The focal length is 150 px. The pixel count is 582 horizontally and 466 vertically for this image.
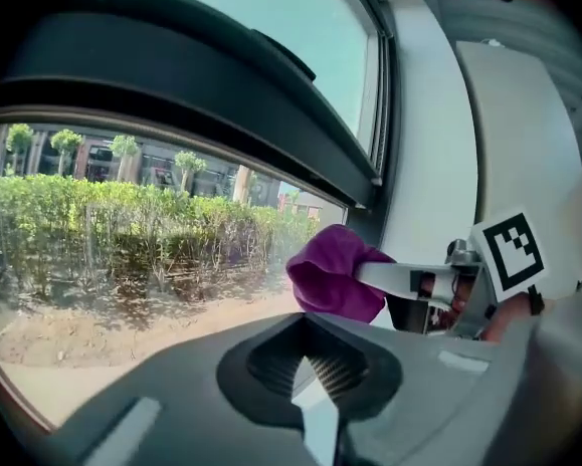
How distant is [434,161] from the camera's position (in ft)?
1.12

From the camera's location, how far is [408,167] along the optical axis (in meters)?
0.39

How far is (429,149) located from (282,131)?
0.52 meters

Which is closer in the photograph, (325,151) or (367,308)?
(367,308)

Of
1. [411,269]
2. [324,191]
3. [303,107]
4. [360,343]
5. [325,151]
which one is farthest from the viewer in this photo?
[324,191]

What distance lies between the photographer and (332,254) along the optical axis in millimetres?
153

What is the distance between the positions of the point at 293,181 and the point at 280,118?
13.1 centimetres

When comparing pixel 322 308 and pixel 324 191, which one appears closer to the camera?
pixel 322 308

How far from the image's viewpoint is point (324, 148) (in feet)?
0.73

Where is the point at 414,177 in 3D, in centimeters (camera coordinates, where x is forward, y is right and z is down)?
(38.0, 38.6, -18.1)

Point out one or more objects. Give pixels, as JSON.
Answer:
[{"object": "cloth", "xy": [332, 272]}]

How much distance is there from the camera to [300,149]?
194 mm

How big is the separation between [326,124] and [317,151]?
4.3 centimetres

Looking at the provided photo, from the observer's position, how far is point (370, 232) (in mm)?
421

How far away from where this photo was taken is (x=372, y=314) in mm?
142

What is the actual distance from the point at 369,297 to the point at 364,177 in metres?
0.30

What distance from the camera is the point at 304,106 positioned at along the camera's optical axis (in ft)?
0.54

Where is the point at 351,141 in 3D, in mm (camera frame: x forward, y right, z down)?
(228, 101, -160)
